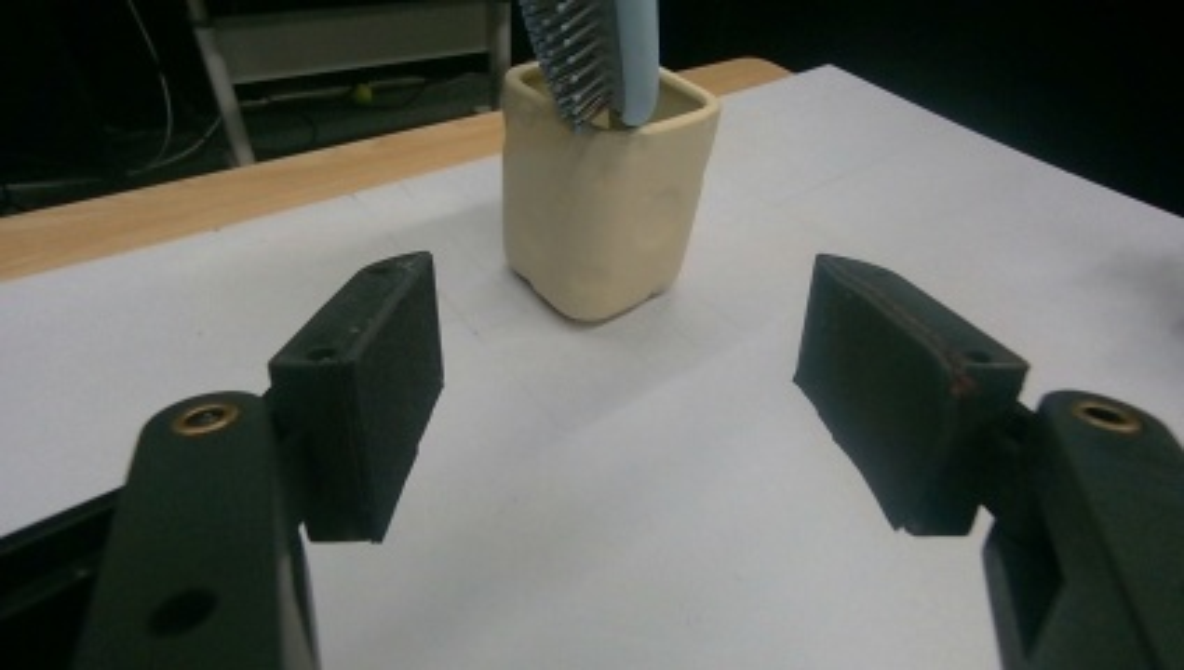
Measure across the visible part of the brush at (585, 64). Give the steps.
Actual size ~ 4.1 cm
Endpoints: (540, 64), (657, 64)
Size in pixels = 657 - 540 = 117 px
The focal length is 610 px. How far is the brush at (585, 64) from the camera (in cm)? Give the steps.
Distance from the camera = focal length * actual size / size in pixels = 610 * 4.1 / 117 = 21.4 cm
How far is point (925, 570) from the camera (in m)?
0.234
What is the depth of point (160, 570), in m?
0.052
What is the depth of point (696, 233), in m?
0.390
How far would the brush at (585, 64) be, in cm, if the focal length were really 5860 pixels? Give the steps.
Distance from the camera = focal length * actual size / size in pixels = 5860 * 4.1 / 117 = 205.4 cm
